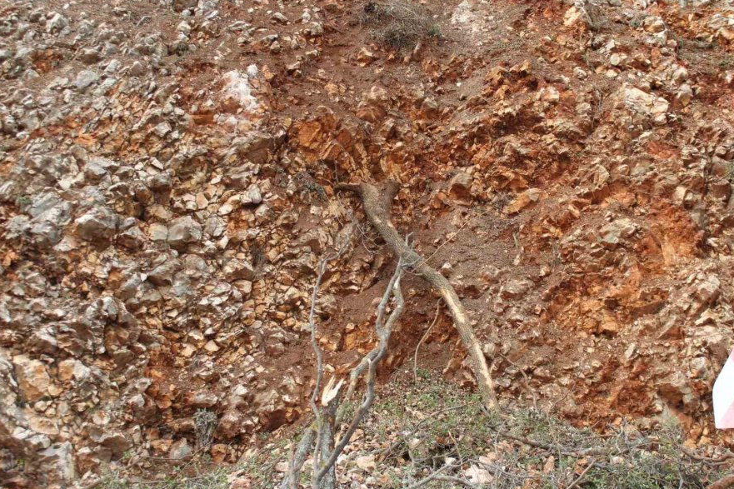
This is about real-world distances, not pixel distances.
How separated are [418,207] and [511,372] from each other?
2.25 metres

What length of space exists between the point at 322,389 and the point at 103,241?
2.48 metres

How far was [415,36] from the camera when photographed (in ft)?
22.1

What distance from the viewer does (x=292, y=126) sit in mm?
5528

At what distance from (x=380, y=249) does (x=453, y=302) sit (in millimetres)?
1063

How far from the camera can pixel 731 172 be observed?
15.4ft

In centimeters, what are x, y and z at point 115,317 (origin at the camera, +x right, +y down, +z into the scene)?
(-219, 64, 413)

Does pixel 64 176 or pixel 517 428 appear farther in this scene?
pixel 64 176

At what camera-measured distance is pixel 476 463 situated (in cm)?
347

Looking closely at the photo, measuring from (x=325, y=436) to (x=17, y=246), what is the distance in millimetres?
3385

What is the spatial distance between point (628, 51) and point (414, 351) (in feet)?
14.7

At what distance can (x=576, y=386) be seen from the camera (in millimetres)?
4128

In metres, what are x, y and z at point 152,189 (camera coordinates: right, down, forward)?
(-2.20, -0.56, 4.85)

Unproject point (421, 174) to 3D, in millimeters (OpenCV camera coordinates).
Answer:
(682, -869, 5872)

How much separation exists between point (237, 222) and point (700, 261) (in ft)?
14.8

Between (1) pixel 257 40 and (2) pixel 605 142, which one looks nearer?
(2) pixel 605 142

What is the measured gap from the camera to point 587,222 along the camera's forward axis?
15.7 feet

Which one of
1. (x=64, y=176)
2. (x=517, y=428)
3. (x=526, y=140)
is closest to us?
(x=517, y=428)

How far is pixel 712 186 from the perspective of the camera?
469 centimetres

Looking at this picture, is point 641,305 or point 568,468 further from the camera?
point 641,305

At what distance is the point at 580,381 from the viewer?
414 cm

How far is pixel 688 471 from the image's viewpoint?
313 cm

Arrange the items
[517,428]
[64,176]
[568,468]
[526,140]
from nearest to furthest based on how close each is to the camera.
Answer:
[568,468] → [517,428] → [64,176] → [526,140]
